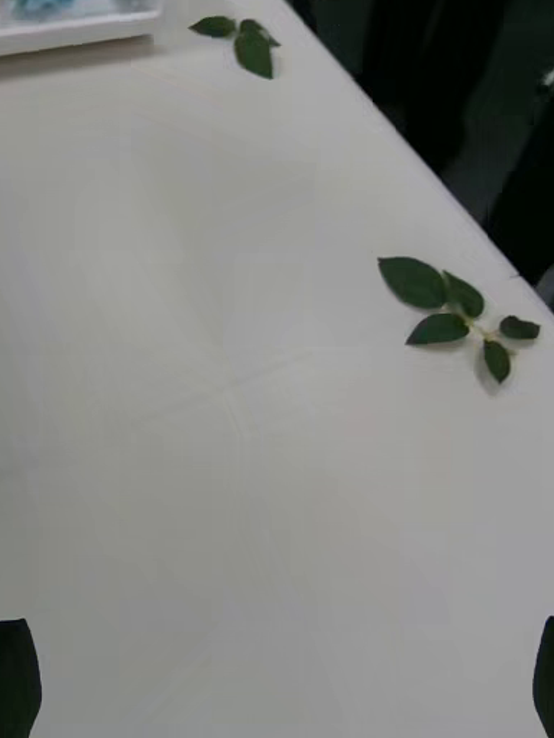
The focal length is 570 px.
Query: Looking from the camera, how much further away is the spot at (179,13) than the spot at (7,314) (cm)? Round it. Answer in JSON.
Result: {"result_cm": 24}
Query: Next: the spot at (3,576) or the spot at (140,69), which is closer to the camera? Answer in JSON.
Result: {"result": "spot at (3,576)"}
Query: Distance from the spot at (39,259) to the spot at (140,69) (cm)? Round it. Answer in JSON.
Result: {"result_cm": 29}
Query: If I'm looking through this camera, how far away is the spot at (436,235) (cm)? Round it. Answer in JSON.
Result: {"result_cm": 55}
Query: In this image, is the spot at (39,259) over 100 centimetres away from the camera? Answer in JSON.
Result: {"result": false}
Query: How far does the camera sit from the spot at (232,101) (cm)? Round it. Answer in JSON.
Result: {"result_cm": 62}
Query: need distance the spot at (3,576) to the spot at (179,13)
(in cm) Round it. Answer in JSON.
Result: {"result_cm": 67}
